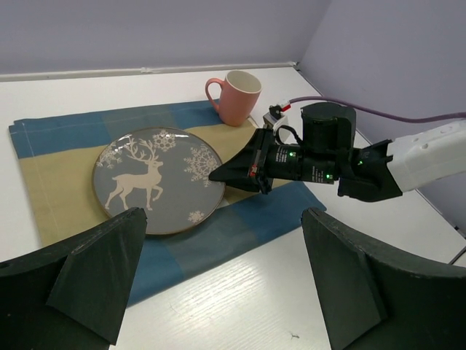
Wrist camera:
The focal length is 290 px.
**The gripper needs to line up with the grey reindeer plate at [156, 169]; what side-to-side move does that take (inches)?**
That's 5.1 inches to the left.

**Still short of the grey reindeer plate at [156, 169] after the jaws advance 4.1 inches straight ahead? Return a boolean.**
true

